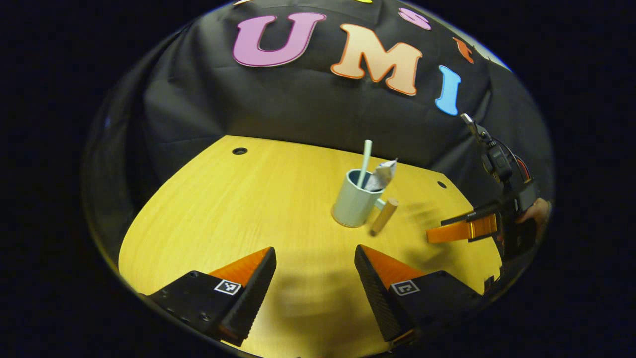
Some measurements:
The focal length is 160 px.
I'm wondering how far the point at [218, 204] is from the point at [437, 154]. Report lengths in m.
0.910 m

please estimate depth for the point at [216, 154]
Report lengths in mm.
443 mm

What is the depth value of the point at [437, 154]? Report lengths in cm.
63.1 cm

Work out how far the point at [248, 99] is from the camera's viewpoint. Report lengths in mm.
468 mm

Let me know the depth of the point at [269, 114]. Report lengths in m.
0.520 m

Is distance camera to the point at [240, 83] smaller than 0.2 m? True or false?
false

